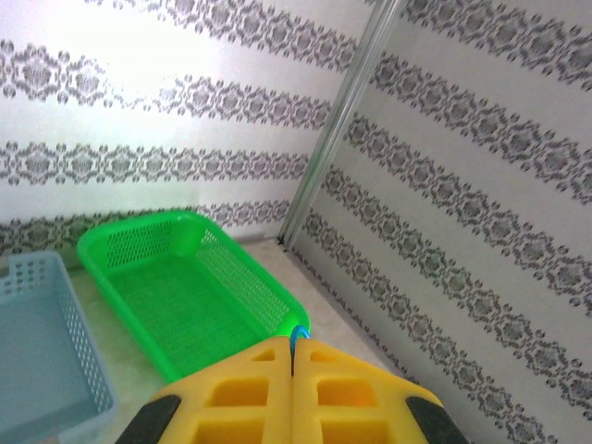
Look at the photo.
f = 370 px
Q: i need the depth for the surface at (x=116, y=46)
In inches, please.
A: 19.9 in
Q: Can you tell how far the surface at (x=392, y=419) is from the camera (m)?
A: 0.059 m
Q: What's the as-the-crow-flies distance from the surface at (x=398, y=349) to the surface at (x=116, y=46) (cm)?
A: 77.3 cm
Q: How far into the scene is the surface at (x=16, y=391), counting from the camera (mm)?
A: 466 mm
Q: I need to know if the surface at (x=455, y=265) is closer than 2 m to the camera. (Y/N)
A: Y
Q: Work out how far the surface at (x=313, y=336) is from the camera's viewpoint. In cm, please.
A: 73.6 cm
